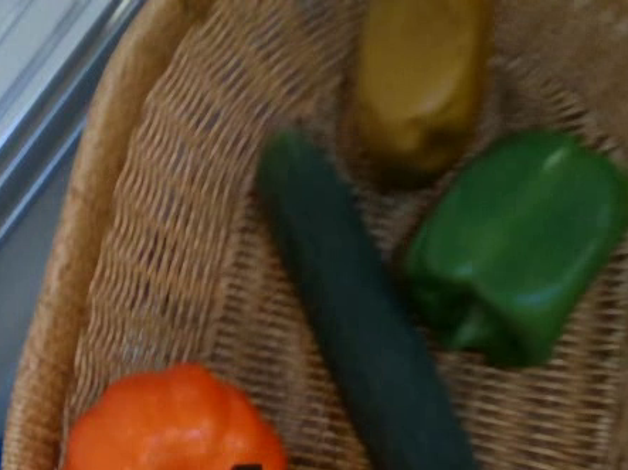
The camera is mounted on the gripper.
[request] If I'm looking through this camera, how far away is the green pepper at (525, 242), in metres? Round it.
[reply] around 0.30 metres
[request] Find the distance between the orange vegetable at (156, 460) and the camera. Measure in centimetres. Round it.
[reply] around 29 centimetres
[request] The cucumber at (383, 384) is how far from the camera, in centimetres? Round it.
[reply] around 30 centimetres
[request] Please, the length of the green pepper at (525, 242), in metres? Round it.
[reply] around 0.09 metres
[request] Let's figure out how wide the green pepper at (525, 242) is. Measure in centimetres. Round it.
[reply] around 6 centimetres
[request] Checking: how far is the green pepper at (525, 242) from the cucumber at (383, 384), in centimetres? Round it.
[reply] around 7 centimetres
